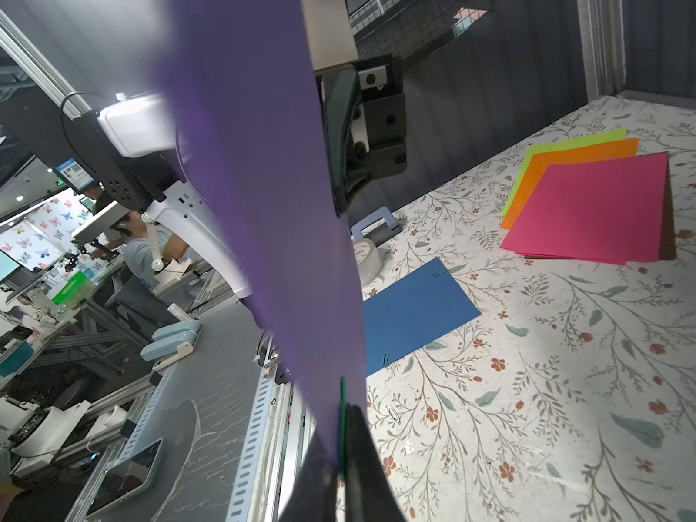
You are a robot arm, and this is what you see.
Distance from the green paperclip @ (342,420) to the green clip @ (440,272)?
A) 45 cm
B) 31 cm
A
Which object, the green clip @ (440,272) or the green paperclip @ (342,420), has more distance to the camera?
A) the green paperclip
B) the green clip
B
What's the depth of the navy document @ (414,312) in this frame?
A) 104 cm
B) 48 cm
B
